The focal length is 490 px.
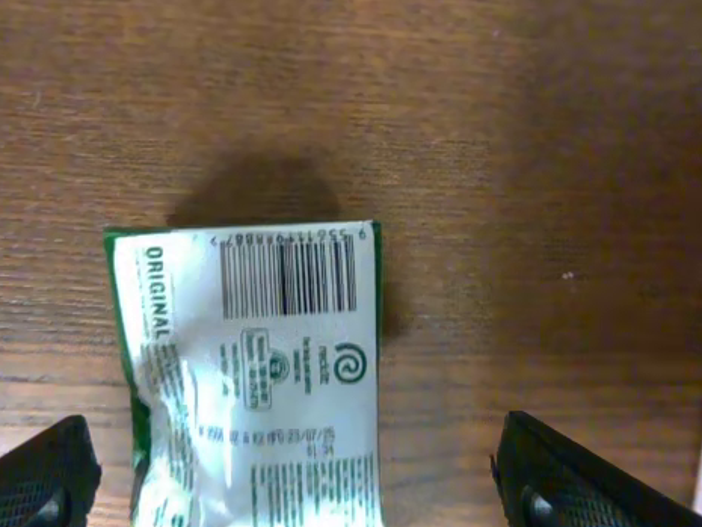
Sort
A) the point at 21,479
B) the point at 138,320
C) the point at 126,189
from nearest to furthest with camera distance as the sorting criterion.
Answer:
the point at 21,479 < the point at 138,320 < the point at 126,189

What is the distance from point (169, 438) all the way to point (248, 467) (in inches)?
0.69

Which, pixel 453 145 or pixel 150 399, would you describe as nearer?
pixel 150 399

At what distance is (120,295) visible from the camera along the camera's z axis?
9.2 centimetres

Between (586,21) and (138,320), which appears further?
(586,21)

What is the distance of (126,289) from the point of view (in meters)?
0.091

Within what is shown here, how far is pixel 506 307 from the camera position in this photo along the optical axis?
0.128 metres

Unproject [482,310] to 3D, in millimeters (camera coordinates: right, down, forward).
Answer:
(33, 12, 127)

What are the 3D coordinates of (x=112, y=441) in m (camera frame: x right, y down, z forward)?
(-0.061, 0.046, 0.120)

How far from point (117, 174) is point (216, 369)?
6.1 cm

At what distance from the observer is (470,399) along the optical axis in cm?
12.8

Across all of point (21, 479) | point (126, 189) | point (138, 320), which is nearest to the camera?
point (21, 479)

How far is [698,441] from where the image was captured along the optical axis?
133mm

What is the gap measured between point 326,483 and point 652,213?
104 millimetres

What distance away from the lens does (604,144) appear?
0.129 m

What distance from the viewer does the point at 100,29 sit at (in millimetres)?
117

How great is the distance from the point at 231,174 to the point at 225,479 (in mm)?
70

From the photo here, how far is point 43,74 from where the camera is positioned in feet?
0.379

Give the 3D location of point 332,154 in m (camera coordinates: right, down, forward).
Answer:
(-0.005, -0.027, 0.123)

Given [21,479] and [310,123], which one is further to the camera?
[310,123]

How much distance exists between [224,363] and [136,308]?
0.067 ft

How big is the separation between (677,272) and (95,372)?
0.149m

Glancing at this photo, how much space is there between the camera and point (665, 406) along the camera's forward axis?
13.2 centimetres
